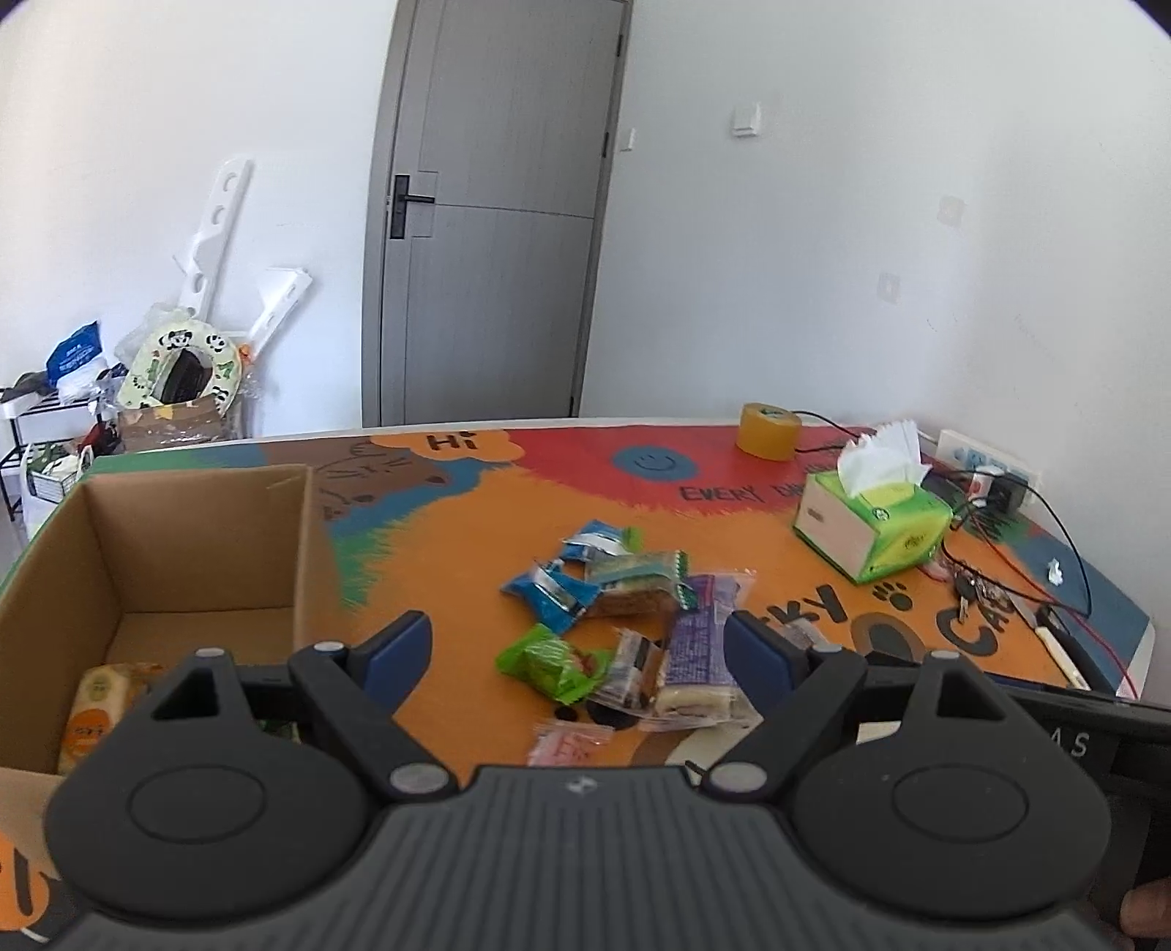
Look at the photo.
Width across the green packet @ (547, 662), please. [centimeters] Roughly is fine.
Around 3 centimeters, I'd say.
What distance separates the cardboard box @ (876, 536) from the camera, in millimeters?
Estimated at 388 millimeters.
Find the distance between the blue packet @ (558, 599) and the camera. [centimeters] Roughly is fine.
Looks like 33 centimeters.
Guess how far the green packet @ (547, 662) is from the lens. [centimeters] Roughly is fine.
27 centimeters, roughly.
